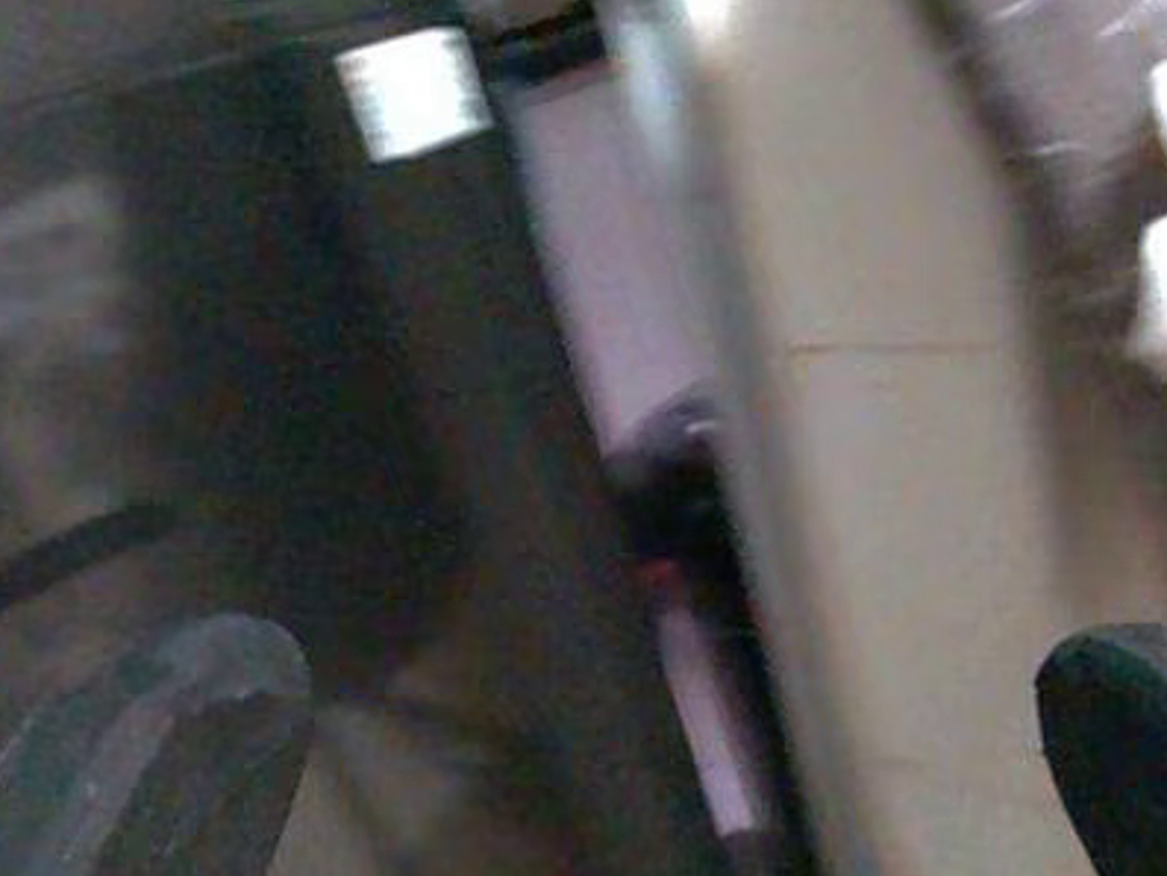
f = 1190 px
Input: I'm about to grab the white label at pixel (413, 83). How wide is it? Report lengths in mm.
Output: around 50 mm
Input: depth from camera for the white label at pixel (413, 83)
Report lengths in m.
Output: around 0.546 m
